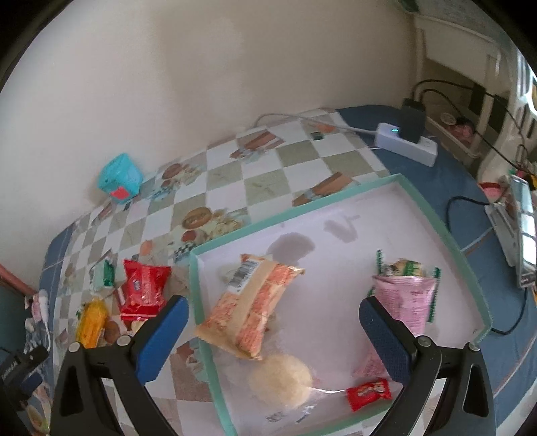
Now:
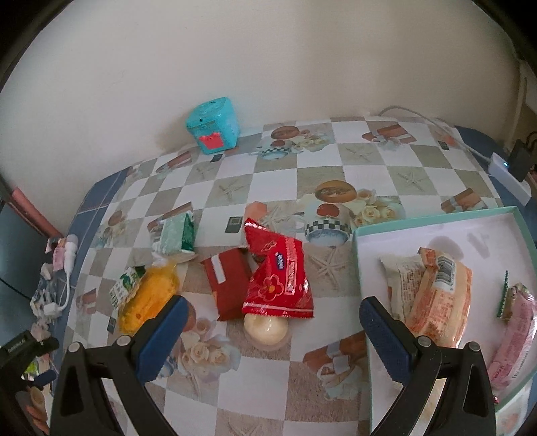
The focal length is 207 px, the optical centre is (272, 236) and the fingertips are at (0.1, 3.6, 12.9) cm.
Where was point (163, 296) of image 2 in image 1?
[96, 320]
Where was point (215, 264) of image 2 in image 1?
[119, 293]
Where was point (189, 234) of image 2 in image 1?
[109, 274]
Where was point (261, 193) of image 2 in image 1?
[150, 231]
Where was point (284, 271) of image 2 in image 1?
[140, 291]
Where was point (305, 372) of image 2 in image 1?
[179, 361]
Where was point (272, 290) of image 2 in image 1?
[133, 305]
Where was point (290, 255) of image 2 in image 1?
[145, 279]
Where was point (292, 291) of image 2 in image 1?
[148, 303]
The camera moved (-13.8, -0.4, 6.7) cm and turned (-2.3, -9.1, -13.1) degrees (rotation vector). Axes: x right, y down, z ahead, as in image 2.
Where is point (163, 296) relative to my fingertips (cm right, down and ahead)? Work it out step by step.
In image 1: (96, 320)
Lens distortion: too large to triangulate
Depth ≈ 18.5 cm
Right of the camera ≈ -11.1 cm
Down from the camera ≈ 6.2 cm
Offset = (right, down, depth) − fingertips = (-11.1, 6.2, 18.5) − (0.1, 3.6, 12.9) = (-11.2, 2.6, 5.6) cm
Between the fingers? no
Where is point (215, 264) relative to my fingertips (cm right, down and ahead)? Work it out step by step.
In image 1: (119, 293)
Lens distortion: too large to triangulate
Depth ≈ 20.5 cm
Right of the camera ≈ -5.8 cm
Down from the camera ≈ 2.8 cm
Offset = (right, down, depth) − fingertips = (-5.8, 2.8, 20.5) − (0.1, 3.6, 12.9) = (-5.9, -0.8, 7.6) cm
Between the fingers? no
